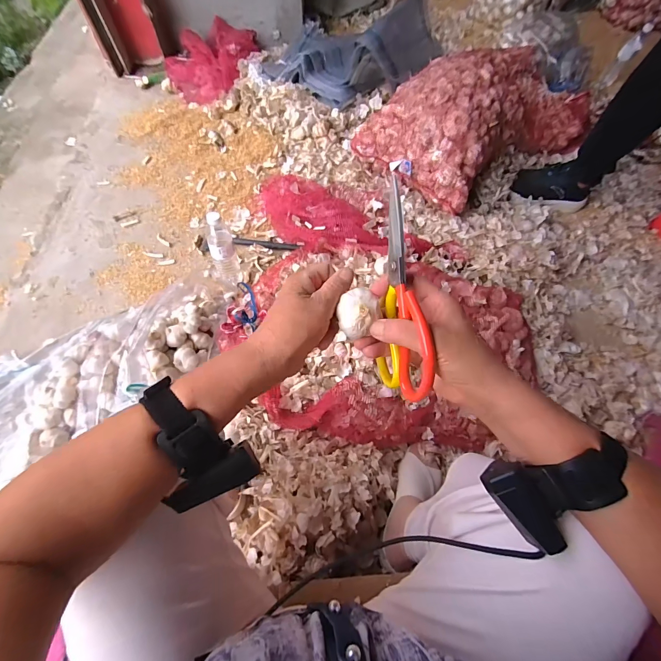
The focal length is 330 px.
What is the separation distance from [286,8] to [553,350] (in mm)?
1628

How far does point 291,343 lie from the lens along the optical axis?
0.28 m

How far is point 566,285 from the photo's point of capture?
3.245 ft

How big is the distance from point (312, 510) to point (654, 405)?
866 millimetres

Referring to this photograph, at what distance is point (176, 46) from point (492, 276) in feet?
5.44

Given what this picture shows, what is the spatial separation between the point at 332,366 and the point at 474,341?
0.54 meters

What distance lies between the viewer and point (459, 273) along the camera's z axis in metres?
0.92

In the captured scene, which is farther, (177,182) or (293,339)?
(177,182)

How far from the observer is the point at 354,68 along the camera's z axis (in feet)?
3.63

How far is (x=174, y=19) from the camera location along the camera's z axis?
54.54 inches

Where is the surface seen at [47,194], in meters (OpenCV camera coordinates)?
(-1.005, -0.483, 1.181)

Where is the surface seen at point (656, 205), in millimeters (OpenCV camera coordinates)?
(1074, -411, 1094)

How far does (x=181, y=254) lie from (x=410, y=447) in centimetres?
82.6

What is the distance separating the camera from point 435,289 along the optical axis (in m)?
0.32

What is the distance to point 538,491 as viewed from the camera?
0.874 ft

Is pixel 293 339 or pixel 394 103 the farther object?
pixel 394 103

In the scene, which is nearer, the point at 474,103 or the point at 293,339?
the point at 293,339

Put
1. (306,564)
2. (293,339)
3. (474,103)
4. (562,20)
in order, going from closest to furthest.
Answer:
1. (293,339)
2. (306,564)
3. (474,103)
4. (562,20)

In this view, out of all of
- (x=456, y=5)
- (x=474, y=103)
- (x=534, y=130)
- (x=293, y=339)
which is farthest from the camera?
(x=456, y=5)

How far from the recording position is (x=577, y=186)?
1038mm

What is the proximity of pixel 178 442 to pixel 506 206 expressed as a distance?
1088 millimetres

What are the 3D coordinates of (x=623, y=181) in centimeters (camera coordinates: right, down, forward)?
(104.8, -53.4, 118.7)

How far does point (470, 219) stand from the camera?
99.0 centimetres
